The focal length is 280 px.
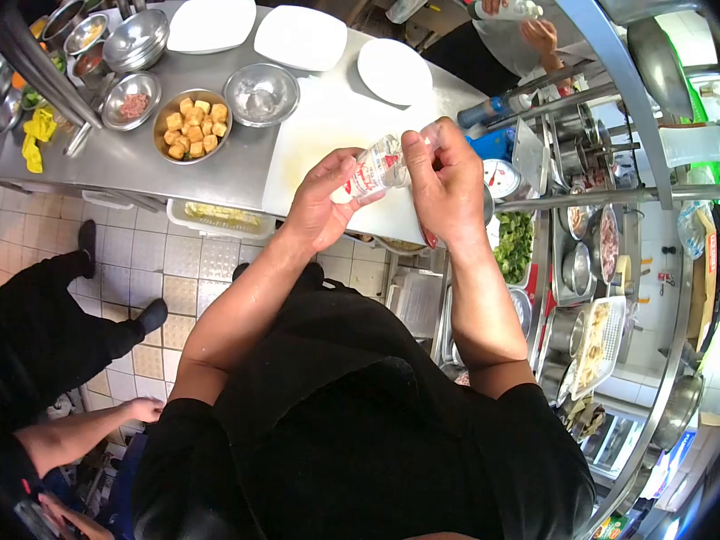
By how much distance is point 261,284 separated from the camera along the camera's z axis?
344 mm

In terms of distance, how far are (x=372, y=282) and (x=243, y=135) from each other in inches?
45.75

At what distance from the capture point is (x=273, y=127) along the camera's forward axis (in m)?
0.539

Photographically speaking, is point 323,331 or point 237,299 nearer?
point 323,331

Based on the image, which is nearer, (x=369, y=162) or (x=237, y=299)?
(x=369, y=162)

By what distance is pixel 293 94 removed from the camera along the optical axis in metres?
0.506

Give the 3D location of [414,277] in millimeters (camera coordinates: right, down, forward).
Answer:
(263, 36, 1328)

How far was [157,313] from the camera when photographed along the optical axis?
112.2 cm

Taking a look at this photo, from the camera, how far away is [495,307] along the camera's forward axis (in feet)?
1.033

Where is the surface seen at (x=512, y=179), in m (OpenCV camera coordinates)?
(0.433, -0.249, 0.672)

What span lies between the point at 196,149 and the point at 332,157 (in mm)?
329

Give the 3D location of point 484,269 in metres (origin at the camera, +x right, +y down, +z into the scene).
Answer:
(0.138, 0.001, 0.287)

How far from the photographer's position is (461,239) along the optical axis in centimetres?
26.6

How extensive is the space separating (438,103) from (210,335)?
83.5cm

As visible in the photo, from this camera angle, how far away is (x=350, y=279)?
1566 millimetres

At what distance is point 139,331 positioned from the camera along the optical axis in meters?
1.010

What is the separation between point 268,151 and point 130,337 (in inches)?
45.38

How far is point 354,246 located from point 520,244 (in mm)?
892

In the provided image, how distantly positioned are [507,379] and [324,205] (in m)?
0.325

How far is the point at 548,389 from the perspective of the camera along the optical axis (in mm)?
620
